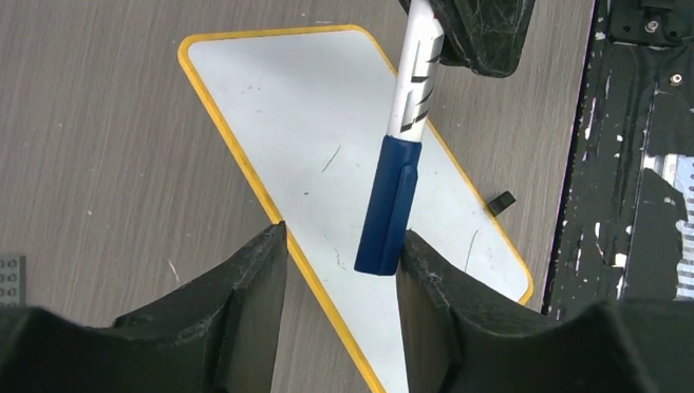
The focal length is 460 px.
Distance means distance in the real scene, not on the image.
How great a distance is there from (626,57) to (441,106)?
181 mm

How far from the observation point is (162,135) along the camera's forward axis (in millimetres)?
507

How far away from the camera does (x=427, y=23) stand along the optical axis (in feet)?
0.378

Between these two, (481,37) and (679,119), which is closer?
(481,37)

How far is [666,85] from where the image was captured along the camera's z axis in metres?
0.421

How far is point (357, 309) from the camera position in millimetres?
289

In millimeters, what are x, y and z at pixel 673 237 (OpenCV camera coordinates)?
(297, 37, 413)

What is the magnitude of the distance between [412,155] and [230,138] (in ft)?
0.642

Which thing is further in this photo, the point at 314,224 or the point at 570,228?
the point at 570,228

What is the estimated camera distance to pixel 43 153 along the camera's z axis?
0.530 metres

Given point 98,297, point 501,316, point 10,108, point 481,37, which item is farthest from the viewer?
point 10,108

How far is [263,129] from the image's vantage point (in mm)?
312

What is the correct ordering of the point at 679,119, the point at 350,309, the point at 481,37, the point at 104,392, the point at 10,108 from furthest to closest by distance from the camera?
the point at 10,108 > the point at 679,119 > the point at 350,309 > the point at 481,37 > the point at 104,392

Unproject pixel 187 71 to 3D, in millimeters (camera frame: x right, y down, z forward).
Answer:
(-106, -83, 299)

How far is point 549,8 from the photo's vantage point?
446 millimetres

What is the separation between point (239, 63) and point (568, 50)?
32.0cm

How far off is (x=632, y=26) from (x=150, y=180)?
51.7 centimetres

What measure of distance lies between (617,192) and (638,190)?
1.8cm

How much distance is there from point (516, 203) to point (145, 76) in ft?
1.395

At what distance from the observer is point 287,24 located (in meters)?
0.490

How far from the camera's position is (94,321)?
0.507 metres

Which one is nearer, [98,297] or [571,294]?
[571,294]

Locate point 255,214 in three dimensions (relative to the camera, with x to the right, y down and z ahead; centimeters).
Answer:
(-9.7, 1.9, 48.4)
